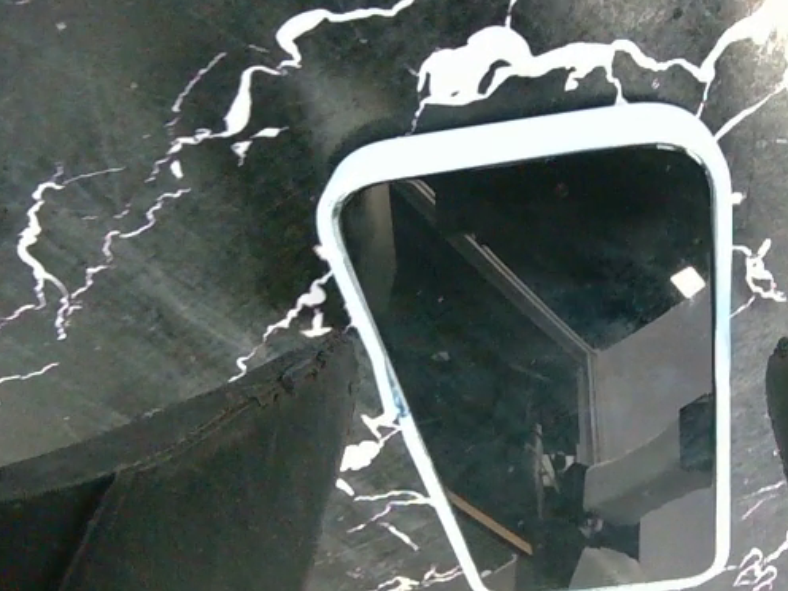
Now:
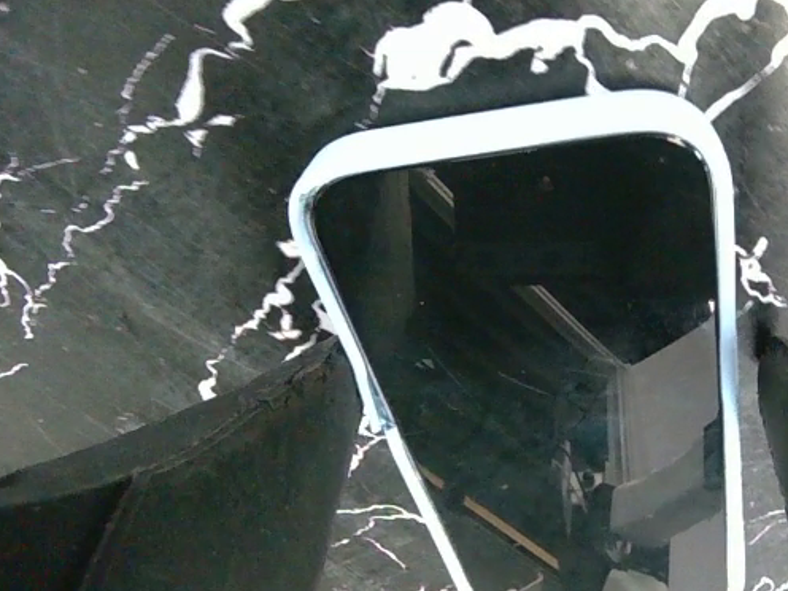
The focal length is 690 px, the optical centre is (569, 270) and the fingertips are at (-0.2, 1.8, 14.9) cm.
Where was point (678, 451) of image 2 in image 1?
[652, 432]
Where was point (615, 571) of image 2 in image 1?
[588, 548]
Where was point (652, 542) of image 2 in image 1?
[623, 520]
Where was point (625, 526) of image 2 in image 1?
[598, 505]
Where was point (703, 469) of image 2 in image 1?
[680, 449]
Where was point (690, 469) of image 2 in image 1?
[665, 449]
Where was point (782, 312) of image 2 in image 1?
[781, 306]
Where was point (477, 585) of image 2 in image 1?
[477, 564]
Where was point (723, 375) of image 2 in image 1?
[718, 364]
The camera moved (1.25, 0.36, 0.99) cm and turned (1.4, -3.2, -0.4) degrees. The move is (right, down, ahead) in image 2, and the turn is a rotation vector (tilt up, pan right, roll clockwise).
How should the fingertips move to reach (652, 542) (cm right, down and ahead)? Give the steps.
In image 1: (623, 520)
Lens distortion: small
Without the rotation = (623, 520) rotated by (-1.4, 3.2, 0.4) degrees = (661, 541)
Disparity in x = 661 − 652 = 9 px, too small to triangulate
Depth by eye ≈ 17.7 cm
Right of the camera = (x − centre x) × depth / focal length = (652 − 569) × 17.7 / 690 = 2.1 cm
Down from the camera = (y − centre y) × depth / focal length = (542 − 270) × 17.7 / 690 = 7.0 cm
Offset = (right, down, depth) − fingertips = (2.1, 7.0, 17.7) − (-0.2, 1.8, 14.9) = (2.3, 5.2, 2.8) cm
Would the fingertips close on that exact spot? no
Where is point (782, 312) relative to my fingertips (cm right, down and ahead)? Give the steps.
In image 1: (781, 306)
Lens distortion: small
Without the rotation = (781, 306) rotated by (-1.4, 3.2, 0.4) degrees = (824, 325)
Disparity in x = 824 − 782 = 42 px
Pixels from centre = 824 − 569 = 255 px
Depth = (focal length × move right − pixels from centre × move ahead) / disparity = (690 × 1.25 − 255 × 0.99) / 42 = (862.5 − 252.45) / 42 = 610.05 / 42 = 14.5 cm
Right of the camera = (x − centre x) × depth / focal length = (782 − 569) × 14.5 / 690 = 4.5 cm
Down from the camera = (y − centre y) × depth / focal length = (312 − 270) × 14.5 / 690 = 0.9 cm
Offset = (right, down, depth) − fingertips = (4.5, 0.9, 14.5) − (-0.2, 1.8, 14.9) = (4.7, -0.9, -0.4) cm
Would the fingertips close on that exact spot? maybe
